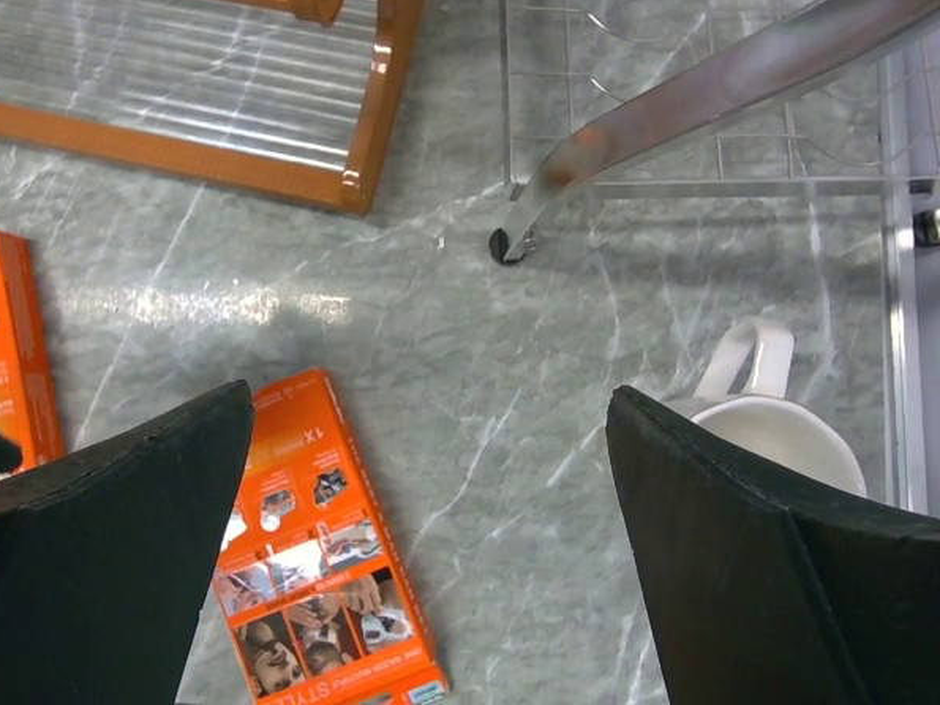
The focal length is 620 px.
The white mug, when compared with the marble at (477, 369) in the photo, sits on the right.
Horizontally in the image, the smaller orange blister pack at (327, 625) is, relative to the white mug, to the left.
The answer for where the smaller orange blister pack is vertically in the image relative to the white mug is down.
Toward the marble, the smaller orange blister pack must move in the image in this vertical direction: up.
